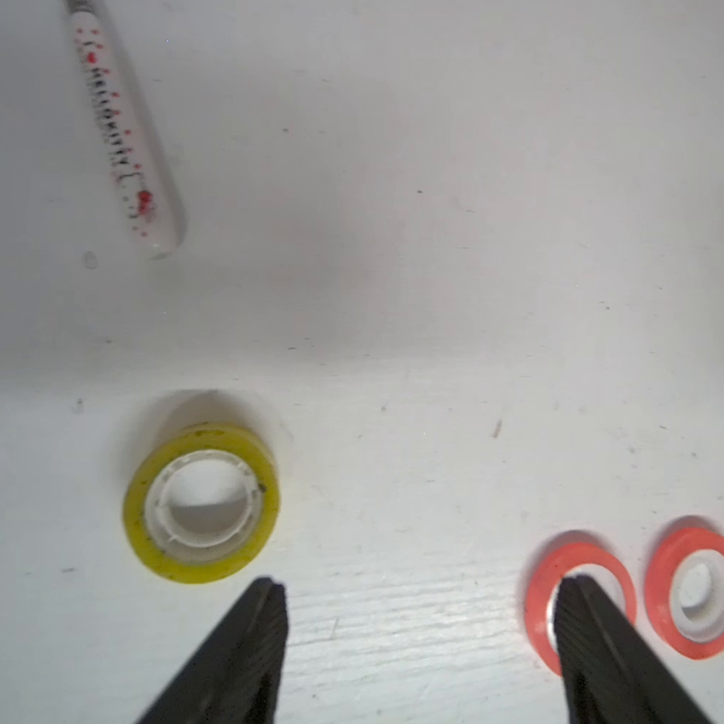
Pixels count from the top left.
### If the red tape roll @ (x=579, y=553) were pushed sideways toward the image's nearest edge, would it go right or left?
Right

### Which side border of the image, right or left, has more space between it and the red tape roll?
Left

